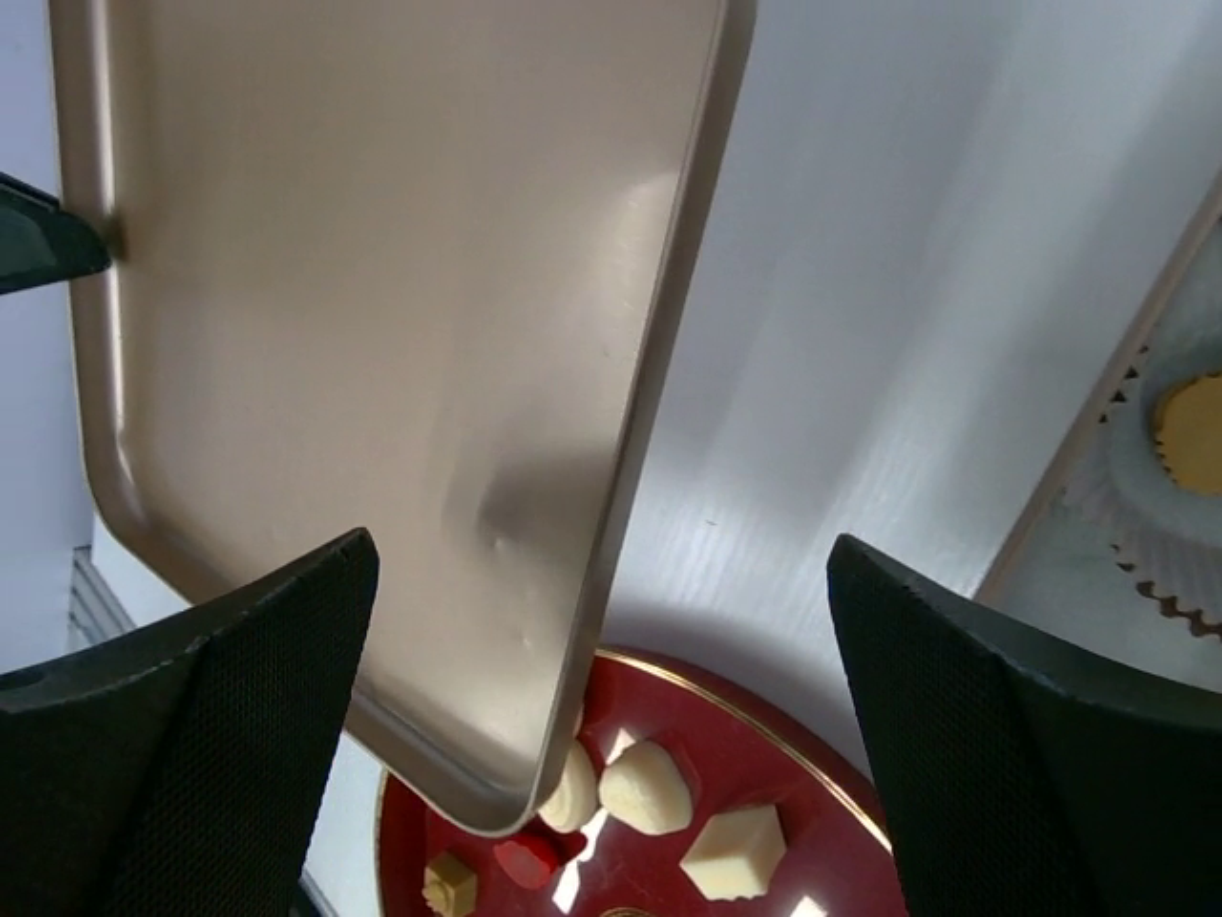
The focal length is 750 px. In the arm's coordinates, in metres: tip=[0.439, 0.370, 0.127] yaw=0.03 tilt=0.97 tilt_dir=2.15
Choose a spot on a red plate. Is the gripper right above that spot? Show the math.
Red plate: pixel (739, 753)
Where the gripper would land: (599, 548)
Offset right in the picture ≈ -0.022 m (measured in the arm's xy plane; from this camera angle, the point appears right of the landing spot)
Offset up in the picture ≈ -0.091 m
Picture right, in the arm's axes = (cos(yaw), sin(yaw)) = (cos(0.03), sin(0.03)) = (1.000, 0.030)
Picture up, in the arm's axes = (-sin(yaw), cos(yaw)) = (-0.030, 1.000)
Move = offset right × picture right + offset up × picture up = -0.022 × (1.000, 0.030) + (-0.091) × (-0.030, 1.000) = (-0.019, -0.092) m
Target = tip + move = (0.439, 0.370) + (-0.019, -0.092) = (0.420, 0.278) m
Distance to move = √((-0.019)² + (-0.092)²) = 0.094 m
Lined up (within 0.02 m)? 0.094 ≥ 0.02, so no
